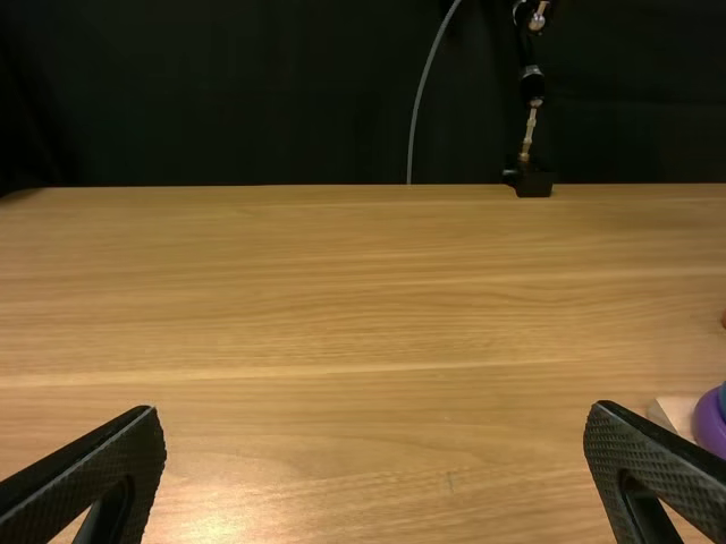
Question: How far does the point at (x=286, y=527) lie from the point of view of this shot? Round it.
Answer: Estimated at 22 centimeters.

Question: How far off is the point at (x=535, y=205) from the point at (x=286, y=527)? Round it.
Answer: Just about 48 centimeters.

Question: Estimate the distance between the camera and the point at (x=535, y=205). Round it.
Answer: About 56 centimeters from the camera.

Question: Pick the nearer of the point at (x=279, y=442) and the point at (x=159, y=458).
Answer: That would be the point at (x=159, y=458).

